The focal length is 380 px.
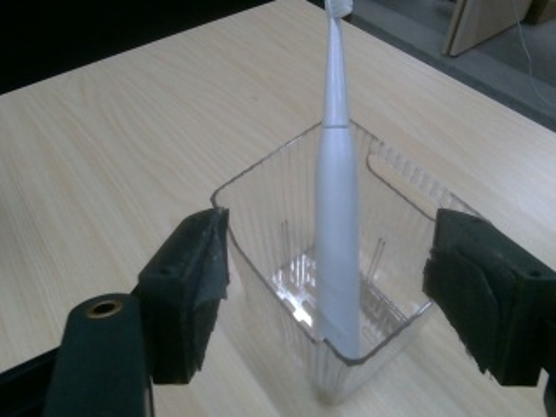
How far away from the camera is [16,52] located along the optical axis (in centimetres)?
51.5

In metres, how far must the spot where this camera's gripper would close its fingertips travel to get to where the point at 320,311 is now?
0.109

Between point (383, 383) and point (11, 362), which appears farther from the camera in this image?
point (11, 362)

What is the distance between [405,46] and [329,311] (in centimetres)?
170.7

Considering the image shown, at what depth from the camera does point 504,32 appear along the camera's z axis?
1675mm

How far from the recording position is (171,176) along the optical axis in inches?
13.85

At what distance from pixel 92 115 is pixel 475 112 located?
410 millimetres

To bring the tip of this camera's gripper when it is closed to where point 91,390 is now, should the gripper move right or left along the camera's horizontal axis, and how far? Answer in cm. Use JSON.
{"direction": "left", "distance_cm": 3.8}

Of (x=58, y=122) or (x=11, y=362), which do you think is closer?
(x=11, y=362)

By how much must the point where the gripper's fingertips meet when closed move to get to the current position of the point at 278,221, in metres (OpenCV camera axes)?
(-0.013, 0.002, 0.134)

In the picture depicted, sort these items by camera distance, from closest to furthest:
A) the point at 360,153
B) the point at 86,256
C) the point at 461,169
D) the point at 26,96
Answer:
1. the point at 360,153
2. the point at 86,256
3. the point at 461,169
4. the point at 26,96

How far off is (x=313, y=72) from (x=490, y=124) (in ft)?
0.676

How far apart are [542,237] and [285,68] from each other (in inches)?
12.77

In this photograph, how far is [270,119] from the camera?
15.67 inches

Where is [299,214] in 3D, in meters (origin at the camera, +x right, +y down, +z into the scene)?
(0.015, 0.004, 0.253)

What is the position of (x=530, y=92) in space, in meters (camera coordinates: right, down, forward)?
(0.966, -0.442, 1.391)

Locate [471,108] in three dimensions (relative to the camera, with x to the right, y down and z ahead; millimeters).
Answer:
(210, -108, 398)

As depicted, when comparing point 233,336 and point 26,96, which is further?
point 26,96

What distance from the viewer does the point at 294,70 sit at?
1.490 feet

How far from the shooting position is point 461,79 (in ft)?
4.819

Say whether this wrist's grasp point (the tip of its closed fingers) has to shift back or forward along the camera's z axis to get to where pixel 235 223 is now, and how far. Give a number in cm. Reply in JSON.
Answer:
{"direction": "forward", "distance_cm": 10.8}

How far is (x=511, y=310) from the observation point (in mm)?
66

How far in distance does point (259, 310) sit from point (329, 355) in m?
0.104

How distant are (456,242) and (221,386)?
0.652 ft

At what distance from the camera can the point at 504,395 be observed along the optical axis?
0.736ft

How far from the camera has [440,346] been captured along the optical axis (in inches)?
9.61

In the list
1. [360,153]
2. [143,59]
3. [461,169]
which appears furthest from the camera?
[143,59]
